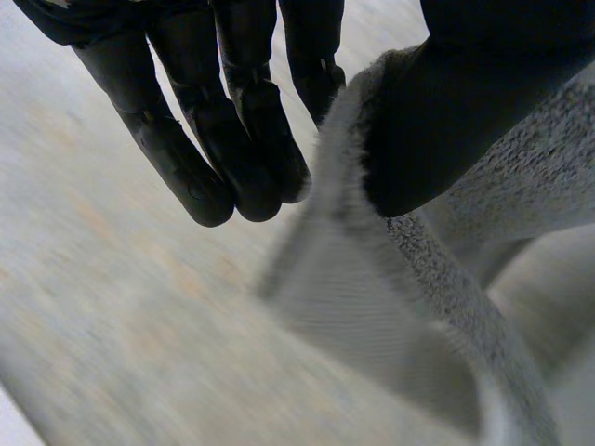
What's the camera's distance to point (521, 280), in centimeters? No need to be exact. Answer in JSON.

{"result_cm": 50}

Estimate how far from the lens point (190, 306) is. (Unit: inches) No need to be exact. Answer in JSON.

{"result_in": 20}

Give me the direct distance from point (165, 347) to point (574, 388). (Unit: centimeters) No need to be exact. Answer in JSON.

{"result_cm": 54}

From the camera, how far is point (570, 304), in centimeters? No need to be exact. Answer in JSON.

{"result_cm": 50}

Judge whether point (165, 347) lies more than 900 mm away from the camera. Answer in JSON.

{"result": false}

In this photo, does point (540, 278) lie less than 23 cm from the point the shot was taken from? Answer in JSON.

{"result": false}

